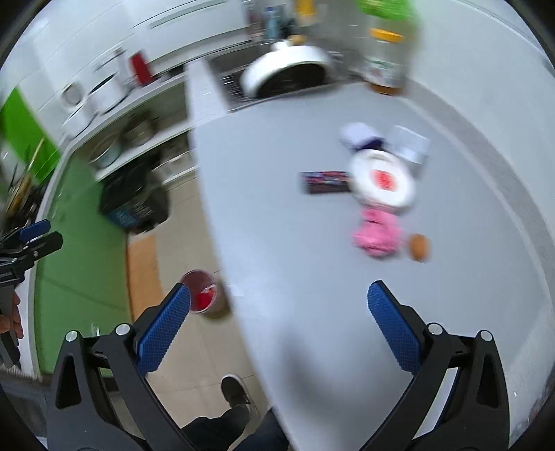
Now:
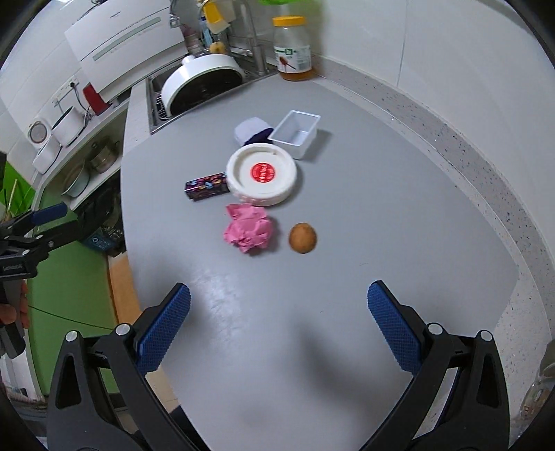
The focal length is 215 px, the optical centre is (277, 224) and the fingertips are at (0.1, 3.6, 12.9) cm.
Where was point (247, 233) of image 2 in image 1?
[387, 237]
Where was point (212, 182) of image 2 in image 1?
[332, 178]
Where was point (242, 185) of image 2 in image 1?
[370, 189]
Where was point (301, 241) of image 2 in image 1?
[422, 251]
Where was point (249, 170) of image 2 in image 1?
[373, 175]
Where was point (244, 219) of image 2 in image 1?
[382, 223]
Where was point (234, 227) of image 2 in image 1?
[372, 230]
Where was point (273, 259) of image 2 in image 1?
[398, 264]
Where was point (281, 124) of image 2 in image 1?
[389, 136]
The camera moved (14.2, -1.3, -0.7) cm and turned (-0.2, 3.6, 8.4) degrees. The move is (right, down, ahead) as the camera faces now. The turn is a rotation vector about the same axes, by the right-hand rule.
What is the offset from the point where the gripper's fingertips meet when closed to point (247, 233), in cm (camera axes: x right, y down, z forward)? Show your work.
Match in image 1: (387, 237)
Lens distortion: too large to triangulate
Estimated depth ≈ 22.8 cm
Right of the camera = (x − centre x) × depth / focal length = (247 − 277) × 22.8 / 215 = -3.2 cm
Down from the camera = (y − centre y) × depth / focal length = (233 − 224) × 22.8 / 215 = 1.0 cm
Offset = (right, down, depth) − fingertips = (-3.2, 1.0, 22.8) − (0.1, 3.6, 12.9) = (-3.3, -2.6, 9.9) cm
Between the fingers? no
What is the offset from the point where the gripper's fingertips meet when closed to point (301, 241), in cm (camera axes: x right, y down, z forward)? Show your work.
Match in image 1: (422, 251)
Lens distortion: too large to triangulate
Estimated depth ≈ 23.8 cm
Right of the camera = (x − centre x) × depth / focal length = (301 − 277) × 23.8 / 215 = 2.7 cm
Down from the camera = (y − centre y) × depth / focal length = (241 − 224) × 23.8 / 215 = 1.9 cm
Offset = (right, down, depth) − fingertips = (2.7, 1.9, 23.8) − (0.1, 3.6, 12.9) = (2.6, -1.7, 10.9) cm
Between the fingers? no
